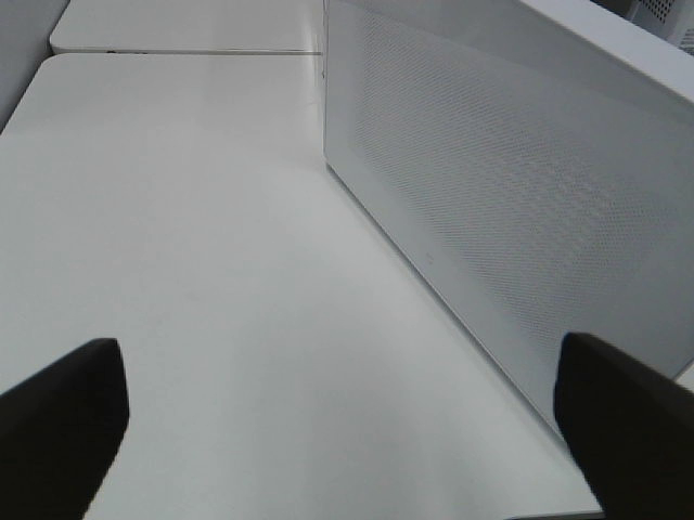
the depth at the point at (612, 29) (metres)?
about 0.241 m
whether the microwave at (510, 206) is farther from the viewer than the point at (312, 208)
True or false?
false
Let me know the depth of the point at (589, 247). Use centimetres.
about 27.5 cm
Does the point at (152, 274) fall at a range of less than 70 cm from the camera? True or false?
true
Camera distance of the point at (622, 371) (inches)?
about 3.9 in
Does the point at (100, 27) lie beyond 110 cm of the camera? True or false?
false
